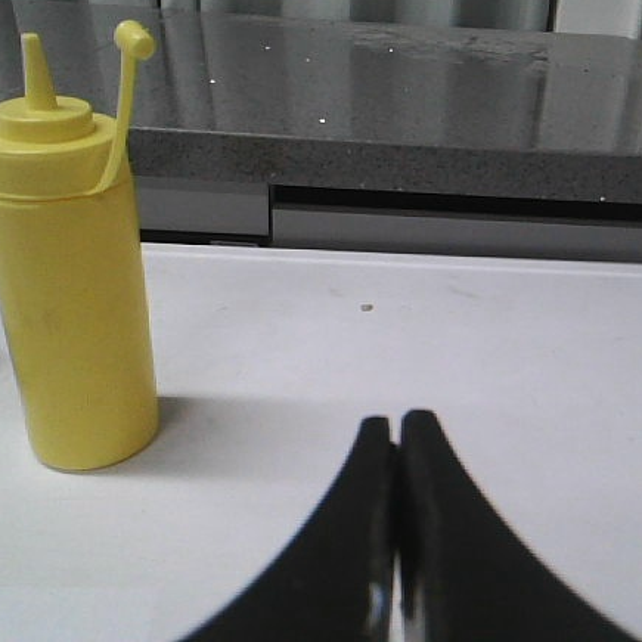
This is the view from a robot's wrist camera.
The separation between the fingertips and the bottle @ (52, 177) measures 236 mm.
